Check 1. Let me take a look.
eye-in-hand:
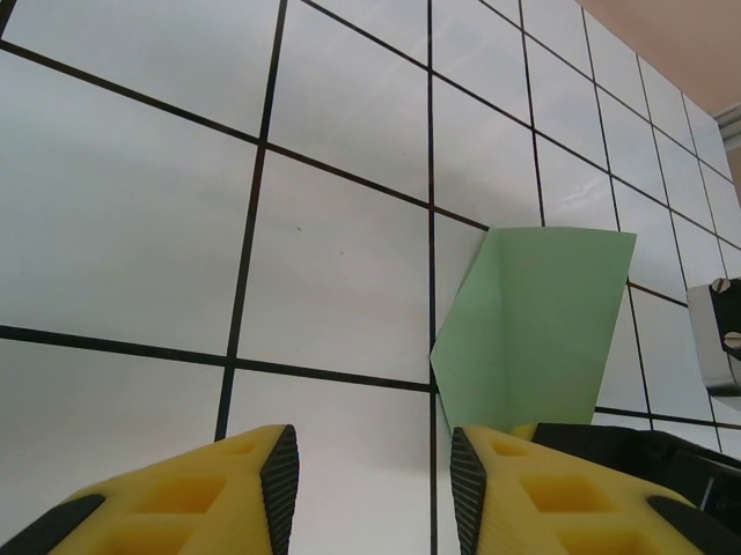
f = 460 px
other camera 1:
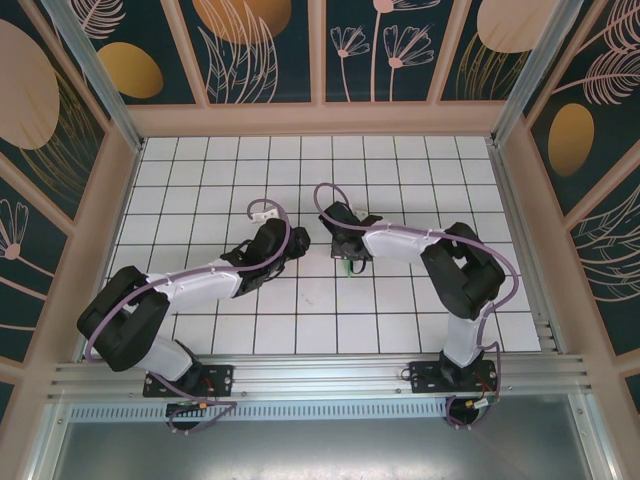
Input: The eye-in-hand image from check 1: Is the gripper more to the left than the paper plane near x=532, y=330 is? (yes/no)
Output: yes
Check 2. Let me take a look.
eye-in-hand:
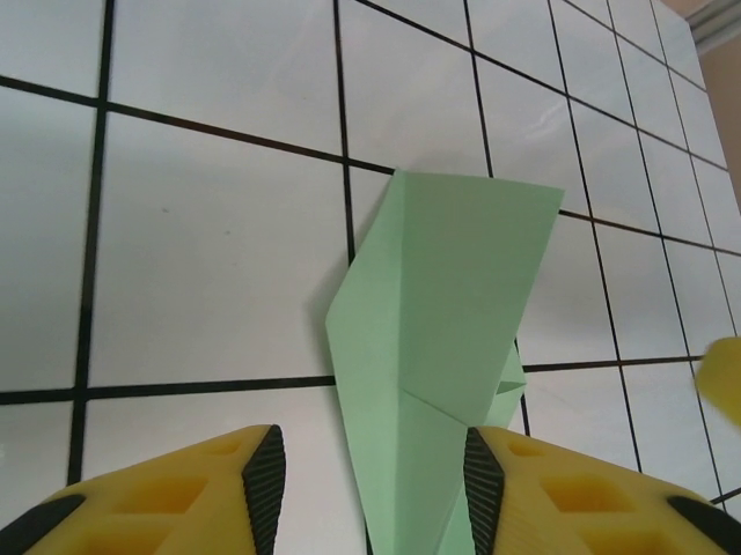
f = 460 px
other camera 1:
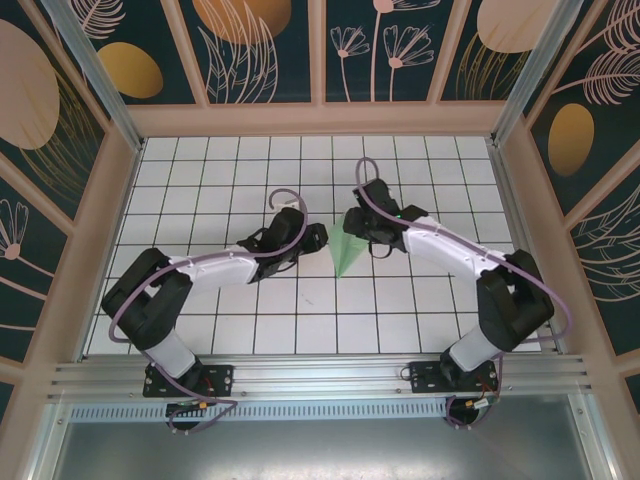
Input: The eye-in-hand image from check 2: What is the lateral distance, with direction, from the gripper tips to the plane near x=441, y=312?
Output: Approximately 3 cm right.
